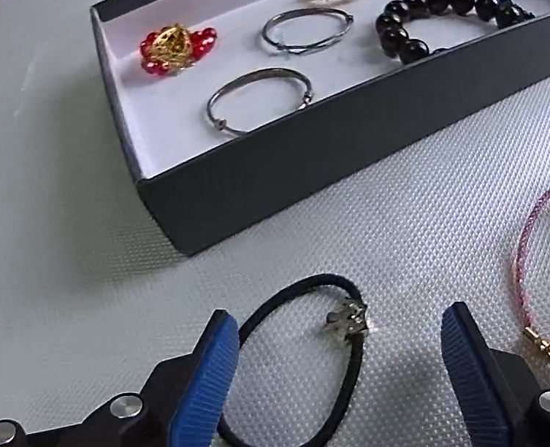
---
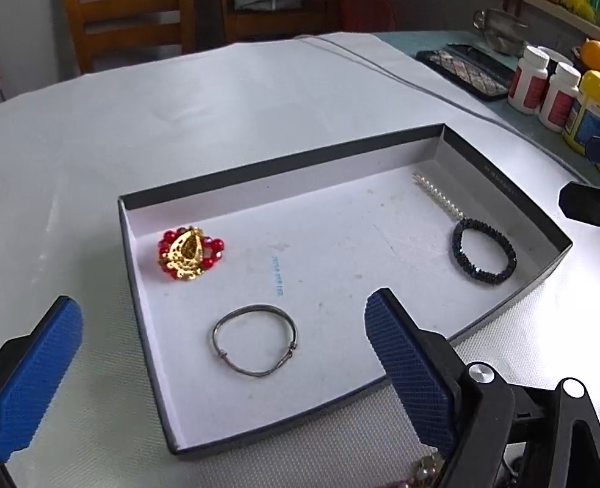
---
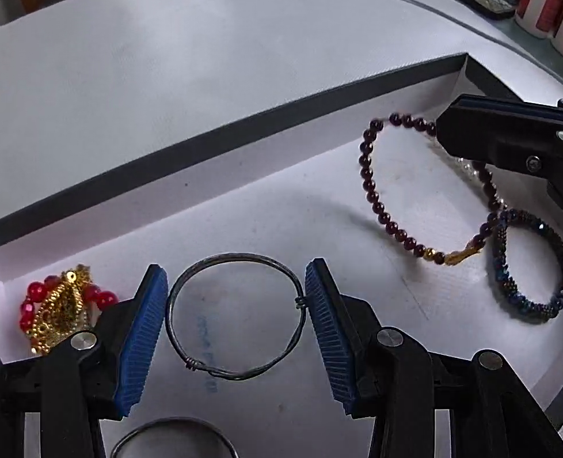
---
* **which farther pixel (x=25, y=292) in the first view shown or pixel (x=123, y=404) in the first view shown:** pixel (x=25, y=292) in the first view shown
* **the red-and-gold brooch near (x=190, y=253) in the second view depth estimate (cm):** 24.3
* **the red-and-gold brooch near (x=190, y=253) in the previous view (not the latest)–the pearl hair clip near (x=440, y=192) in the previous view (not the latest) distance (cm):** 21.7
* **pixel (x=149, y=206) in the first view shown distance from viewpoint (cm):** 13.4
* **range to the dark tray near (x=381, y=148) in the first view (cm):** 16.4
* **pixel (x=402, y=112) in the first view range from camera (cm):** 15.3
